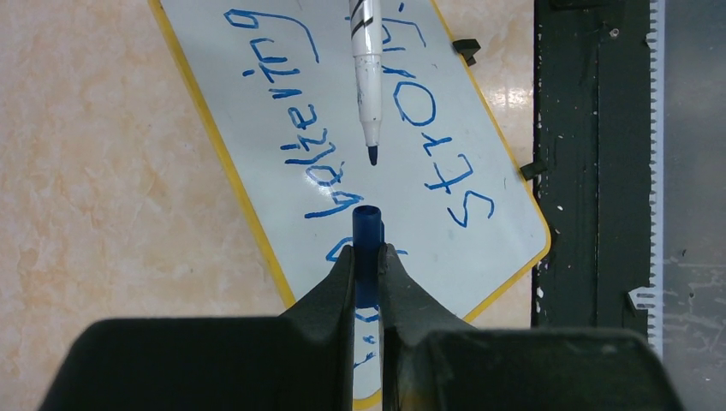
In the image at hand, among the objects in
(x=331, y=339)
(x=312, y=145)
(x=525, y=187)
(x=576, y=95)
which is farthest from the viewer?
(x=576, y=95)

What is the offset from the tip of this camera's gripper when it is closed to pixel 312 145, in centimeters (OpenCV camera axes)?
(-3.9, -6.1, 10.5)

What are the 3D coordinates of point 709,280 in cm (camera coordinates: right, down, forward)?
(35.5, 7.7, 38.1)

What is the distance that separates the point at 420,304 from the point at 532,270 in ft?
1.190

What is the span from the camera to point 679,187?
387 millimetres

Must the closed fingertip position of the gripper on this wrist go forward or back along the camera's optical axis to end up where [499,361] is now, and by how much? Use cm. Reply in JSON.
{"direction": "back", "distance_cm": 11.7}

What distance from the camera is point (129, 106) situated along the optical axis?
46.0 centimetres

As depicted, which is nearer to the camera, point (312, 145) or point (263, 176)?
point (263, 176)

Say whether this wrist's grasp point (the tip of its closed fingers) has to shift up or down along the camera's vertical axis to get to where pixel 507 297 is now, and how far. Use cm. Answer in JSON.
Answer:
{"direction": "down", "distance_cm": 8.2}

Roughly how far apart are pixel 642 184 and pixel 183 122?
530 millimetres

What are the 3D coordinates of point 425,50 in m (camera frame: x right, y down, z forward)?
(0.055, -0.150, 0.356)

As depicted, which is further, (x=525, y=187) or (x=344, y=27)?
(x=525, y=187)

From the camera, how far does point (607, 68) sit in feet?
1.303

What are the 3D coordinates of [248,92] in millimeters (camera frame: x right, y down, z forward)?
(-79, -74, 241)

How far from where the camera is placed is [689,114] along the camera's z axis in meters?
0.388

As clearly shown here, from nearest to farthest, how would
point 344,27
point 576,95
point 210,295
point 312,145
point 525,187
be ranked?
point 312,145 → point 344,27 → point 525,187 → point 576,95 → point 210,295

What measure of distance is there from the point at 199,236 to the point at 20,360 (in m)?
0.289

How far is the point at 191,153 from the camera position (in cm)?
45.0

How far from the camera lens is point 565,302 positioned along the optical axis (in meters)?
0.398

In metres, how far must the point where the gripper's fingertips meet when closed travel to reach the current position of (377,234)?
0.013

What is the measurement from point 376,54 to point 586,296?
0.390 meters

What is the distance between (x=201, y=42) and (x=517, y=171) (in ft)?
0.989

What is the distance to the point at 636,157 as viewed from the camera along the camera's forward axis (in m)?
0.392

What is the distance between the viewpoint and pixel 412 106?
0.322 metres

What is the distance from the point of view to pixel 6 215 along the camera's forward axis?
0.475m

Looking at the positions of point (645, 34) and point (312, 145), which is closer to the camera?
point (312, 145)

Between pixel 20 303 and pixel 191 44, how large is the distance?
1.547 feet
